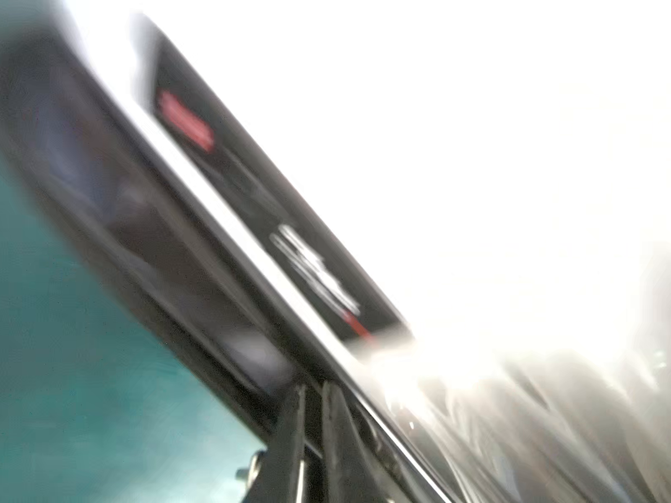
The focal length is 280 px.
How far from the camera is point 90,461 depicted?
5.68 inches

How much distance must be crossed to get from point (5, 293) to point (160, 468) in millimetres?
128

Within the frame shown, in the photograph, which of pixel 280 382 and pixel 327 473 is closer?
pixel 327 473

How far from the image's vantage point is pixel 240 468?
18.4cm

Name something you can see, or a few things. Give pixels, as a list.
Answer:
- suitcase [247,187]

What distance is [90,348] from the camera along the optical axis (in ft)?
0.517

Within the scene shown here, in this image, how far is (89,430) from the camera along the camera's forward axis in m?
0.147

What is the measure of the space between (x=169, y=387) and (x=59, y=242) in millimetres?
110

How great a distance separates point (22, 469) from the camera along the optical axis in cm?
12.9

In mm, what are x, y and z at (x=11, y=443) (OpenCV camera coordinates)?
(-162, 90, 130)

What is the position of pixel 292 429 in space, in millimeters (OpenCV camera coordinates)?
(-11, 44, 74)

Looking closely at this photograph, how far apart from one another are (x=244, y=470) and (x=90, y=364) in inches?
4.52

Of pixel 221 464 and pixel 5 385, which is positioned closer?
pixel 5 385

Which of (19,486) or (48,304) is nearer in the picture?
(19,486)

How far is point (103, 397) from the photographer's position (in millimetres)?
155

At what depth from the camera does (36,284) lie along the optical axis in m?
0.152

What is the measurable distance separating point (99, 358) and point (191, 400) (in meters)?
0.060

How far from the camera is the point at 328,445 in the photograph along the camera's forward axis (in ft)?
0.230
